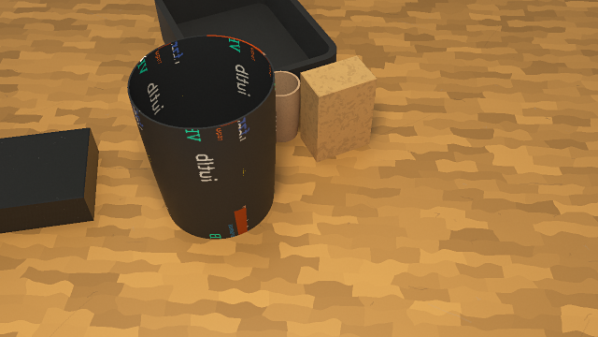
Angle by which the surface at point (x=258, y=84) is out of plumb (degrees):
1 degree
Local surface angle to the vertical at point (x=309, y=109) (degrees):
0 degrees
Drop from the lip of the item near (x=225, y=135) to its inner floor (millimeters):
114 mm
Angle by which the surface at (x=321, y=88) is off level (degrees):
0 degrees
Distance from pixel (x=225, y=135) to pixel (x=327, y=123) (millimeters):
123 mm
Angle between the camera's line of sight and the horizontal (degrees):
48 degrees
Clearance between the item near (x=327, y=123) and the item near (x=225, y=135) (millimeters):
37 mm
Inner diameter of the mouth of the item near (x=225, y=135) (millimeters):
91 mm
